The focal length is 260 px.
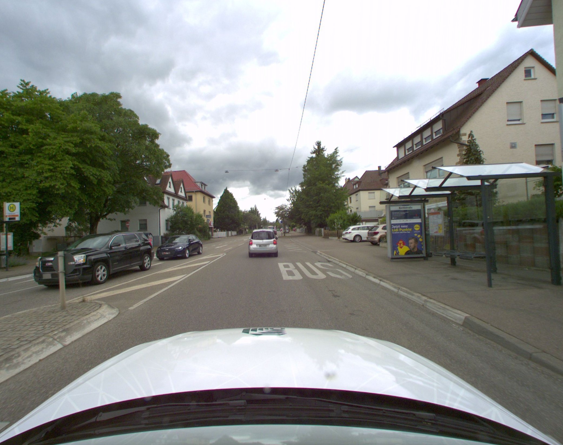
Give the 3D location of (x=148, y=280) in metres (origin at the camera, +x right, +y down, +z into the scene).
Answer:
(-4.24, 1.82, 7.98)

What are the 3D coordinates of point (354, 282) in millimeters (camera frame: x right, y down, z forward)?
(2015, 1658, 7511)

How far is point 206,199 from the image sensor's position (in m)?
53.3

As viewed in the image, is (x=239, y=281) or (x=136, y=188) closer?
(x=239, y=281)

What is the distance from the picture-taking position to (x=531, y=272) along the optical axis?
24.1ft

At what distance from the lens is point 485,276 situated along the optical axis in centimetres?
706

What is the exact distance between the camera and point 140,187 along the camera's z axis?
76.1 feet

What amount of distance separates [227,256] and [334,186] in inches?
1166

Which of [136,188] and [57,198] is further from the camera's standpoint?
[136,188]

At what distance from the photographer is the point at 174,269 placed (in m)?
10.2

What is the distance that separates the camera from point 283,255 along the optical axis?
15.1 m

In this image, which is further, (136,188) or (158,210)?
(158,210)

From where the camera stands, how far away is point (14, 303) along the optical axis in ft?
18.9

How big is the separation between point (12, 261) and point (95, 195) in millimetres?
7302

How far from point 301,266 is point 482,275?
5.51 metres

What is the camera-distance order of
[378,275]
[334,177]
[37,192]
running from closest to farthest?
[378,275] → [37,192] → [334,177]

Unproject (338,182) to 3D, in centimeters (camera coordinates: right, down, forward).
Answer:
(860, -614, 4195)

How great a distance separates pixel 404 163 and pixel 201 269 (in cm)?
2119

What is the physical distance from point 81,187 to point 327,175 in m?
31.9

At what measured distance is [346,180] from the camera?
8055cm

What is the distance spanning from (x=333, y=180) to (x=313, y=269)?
3488 centimetres

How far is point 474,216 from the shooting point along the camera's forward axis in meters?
10.0

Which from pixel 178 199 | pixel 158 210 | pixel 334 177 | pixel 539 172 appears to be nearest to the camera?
pixel 539 172
